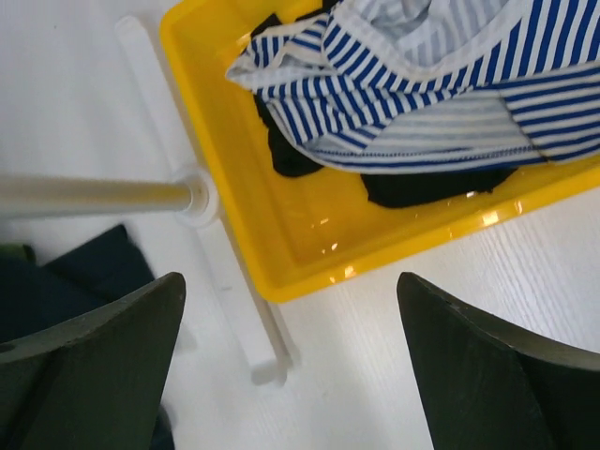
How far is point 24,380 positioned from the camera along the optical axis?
0.060m

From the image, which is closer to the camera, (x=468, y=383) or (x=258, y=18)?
(x=468, y=383)

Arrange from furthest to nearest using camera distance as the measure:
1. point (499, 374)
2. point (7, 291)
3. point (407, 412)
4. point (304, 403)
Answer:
point (7, 291)
point (304, 403)
point (407, 412)
point (499, 374)

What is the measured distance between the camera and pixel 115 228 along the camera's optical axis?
1.216 ft

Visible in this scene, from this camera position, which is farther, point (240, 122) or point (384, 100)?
point (240, 122)

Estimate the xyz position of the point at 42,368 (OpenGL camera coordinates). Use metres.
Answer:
(-0.046, -0.025, -0.064)

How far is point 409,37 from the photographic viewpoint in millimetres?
252

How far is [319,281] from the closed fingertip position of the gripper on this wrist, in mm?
121

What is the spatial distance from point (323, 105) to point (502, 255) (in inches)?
7.20

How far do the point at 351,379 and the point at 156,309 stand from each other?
10.00 inches

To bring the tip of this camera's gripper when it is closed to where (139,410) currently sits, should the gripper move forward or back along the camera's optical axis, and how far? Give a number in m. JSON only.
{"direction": "back", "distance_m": 0.045}

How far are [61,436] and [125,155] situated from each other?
13.85 inches

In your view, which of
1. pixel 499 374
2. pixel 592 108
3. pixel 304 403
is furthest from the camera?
pixel 304 403

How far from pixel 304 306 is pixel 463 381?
0.247m

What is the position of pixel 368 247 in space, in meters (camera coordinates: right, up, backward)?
(0.053, -0.015, -0.283)

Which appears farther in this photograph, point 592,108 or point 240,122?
point 240,122

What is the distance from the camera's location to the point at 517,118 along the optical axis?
263 mm

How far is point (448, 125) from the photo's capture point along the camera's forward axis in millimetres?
276

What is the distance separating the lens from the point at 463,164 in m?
0.280

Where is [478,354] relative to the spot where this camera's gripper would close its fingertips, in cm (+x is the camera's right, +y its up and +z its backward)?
(4.5, -0.9, 6.5)

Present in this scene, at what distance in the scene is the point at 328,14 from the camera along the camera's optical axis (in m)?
0.290

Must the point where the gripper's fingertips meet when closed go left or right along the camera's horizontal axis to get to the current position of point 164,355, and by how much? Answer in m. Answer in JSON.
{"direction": "left", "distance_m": 0.042}

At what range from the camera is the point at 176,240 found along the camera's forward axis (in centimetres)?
36.4

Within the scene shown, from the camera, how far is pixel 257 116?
0.329 metres

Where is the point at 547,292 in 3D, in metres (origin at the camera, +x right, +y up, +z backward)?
(0.192, -0.049, -0.281)

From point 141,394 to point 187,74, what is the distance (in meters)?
0.253

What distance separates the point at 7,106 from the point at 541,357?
1.761 ft
